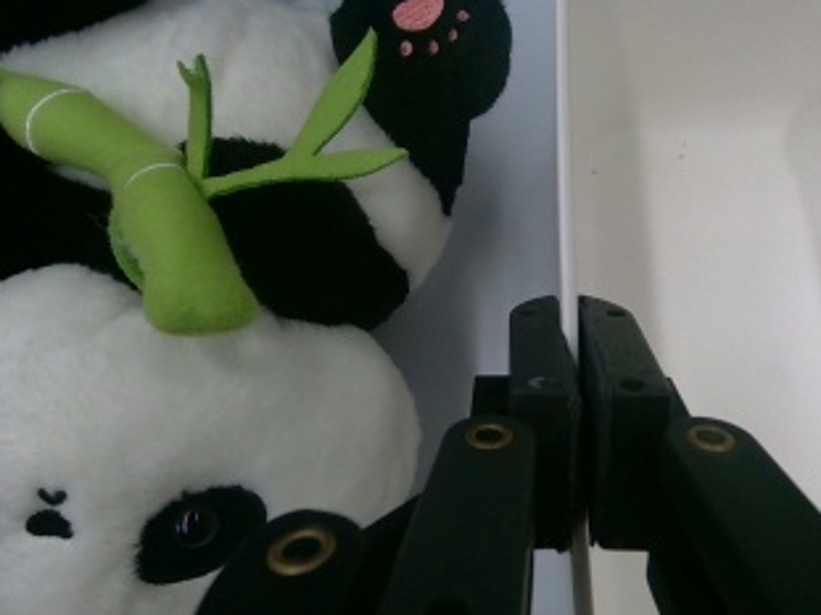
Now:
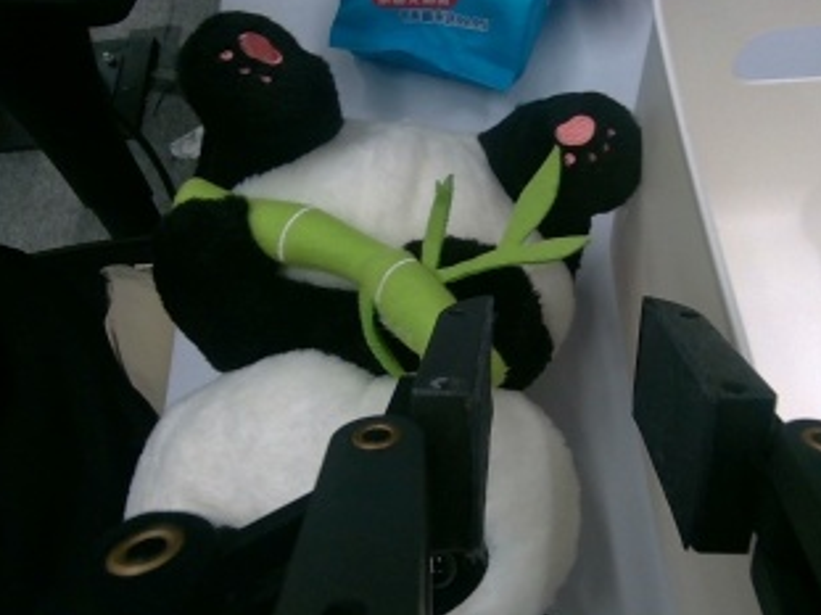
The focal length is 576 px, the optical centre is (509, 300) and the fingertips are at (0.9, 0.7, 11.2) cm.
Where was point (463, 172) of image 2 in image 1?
[290, 59]
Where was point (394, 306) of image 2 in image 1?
[124, 220]
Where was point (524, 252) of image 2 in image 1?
[314, 163]
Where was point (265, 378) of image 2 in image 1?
out of view
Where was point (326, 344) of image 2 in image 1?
[97, 259]
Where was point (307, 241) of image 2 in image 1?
[58, 132]
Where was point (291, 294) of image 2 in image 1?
[63, 196]
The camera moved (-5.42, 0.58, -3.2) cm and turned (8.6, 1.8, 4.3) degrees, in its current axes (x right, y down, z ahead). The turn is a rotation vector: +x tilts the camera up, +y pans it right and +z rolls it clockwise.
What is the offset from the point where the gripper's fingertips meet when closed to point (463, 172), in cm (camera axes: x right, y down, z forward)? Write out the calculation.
In image 1: (290, 59)
Lens distortion: small
Without the rotation = (290, 59) rotated by (-8.6, -1.8, -4.3) degrees = (266, 170)
Shift in x = 266 − 463 = -197 px
Pixels from centre = 266 − 509 = -243 px
Depth = (focal length × move right − pixels from centre × move ahead) / shift = (576 × (-5.42) − (-243) × (-3.2)) / (-197) = (-3121.92 − 777.6) / (-197) = -3899.52 / (-197) = 19.8 cm
Right of the camera = (x − centre x) × depth / focal length = (463 − 509) × 19.8 / 576 = -1.6 cm
Down from the camera = (y − centre y) × depth / focal length = (172 − 300) × 19.8 / 576 = -4.4 cm
Offset = (right, down, depth) − fingertips = (-1.6, -4.4, 19.8) − (0.9, 0.7, 11.2) = (-2.5, -5.1, 8.6) cm
Would closing now pinch that exact spot? no
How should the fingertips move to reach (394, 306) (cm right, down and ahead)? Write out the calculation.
In image 1: (124, 220)
Lens distortion: small
Without the rotation = (124, 220) rotated by (-8.6, -1.8, -4.3) degrees = (98, 336)
Shift in x = 98 − 394 = -296 px
Pixels from centre = 98 − 509 = -411 px
Depth = (focal length × move right − pixels from centre × move ahead) / shift = (576 × (-5.42) − (-411) × (-3.2)) / (-296) = (-3121.92 − 1315.2) / (-296) = -4437.12 / (-296) = 15.0 cm
Right of the camera = (x − centre x) × depth / focal length = (394 − 509) × 15.0 / 576 = -3.0 cm
Down from the camera = (y − centre y) × depth / focal length = (306 − 300) × 15.0 / 576 = 0.2 cm
Offset = (right, down, depth) − fingertips = (-3.0, 0.2, 15.0) − (0.9, 0.7, 11.2) = (-3.9, -0.5, 3.8) cm
Would closing now pinch that exact spot? no
